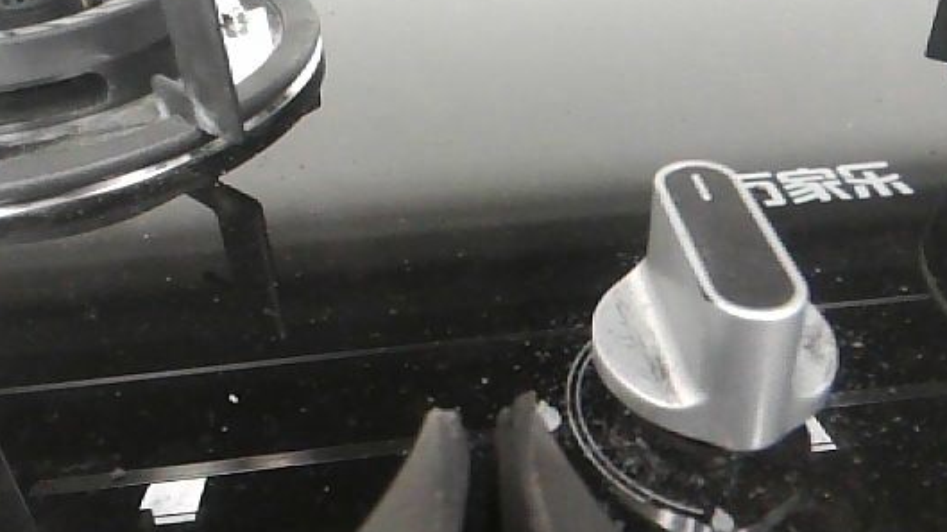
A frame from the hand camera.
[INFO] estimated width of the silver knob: 38 mm
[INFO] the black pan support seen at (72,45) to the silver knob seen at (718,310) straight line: 227 mm
